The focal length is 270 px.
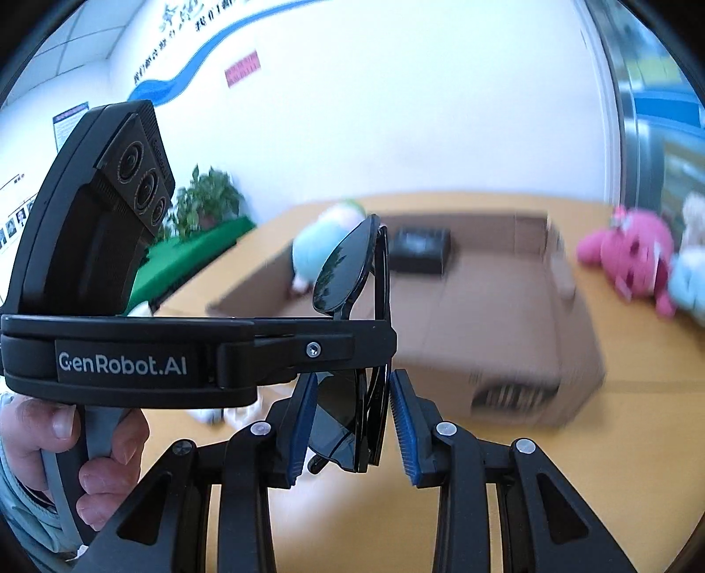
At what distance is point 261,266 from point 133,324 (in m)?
0.383

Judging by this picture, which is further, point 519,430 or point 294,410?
point 519,430

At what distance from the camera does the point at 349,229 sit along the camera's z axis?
44.9 cm

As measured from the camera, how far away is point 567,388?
5.93 inches

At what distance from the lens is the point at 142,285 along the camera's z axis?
2.902 feet

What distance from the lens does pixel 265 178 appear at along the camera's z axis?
3.721 ft

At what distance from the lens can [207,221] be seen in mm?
1206

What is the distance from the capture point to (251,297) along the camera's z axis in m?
0.401

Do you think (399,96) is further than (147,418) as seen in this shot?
Yes

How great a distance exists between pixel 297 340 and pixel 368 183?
101.5 centimetres

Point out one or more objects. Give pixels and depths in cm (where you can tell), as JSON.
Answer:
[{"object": "potted plant", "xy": [206, 199], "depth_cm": 109.9}, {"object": "folded sunglasses", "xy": [353, 274]}]

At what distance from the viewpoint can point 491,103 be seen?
59.6 centimetres

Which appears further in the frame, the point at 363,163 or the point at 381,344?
the point at 363,163

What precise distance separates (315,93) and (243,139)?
44.2 cm

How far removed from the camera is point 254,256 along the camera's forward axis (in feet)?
2.313

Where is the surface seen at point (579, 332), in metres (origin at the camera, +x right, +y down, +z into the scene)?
(0.210, 0.024, 0.185)

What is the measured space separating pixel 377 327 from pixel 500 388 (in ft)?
0.456

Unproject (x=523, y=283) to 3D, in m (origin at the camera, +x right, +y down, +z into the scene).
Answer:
(0.251, -0.034, 0.340)
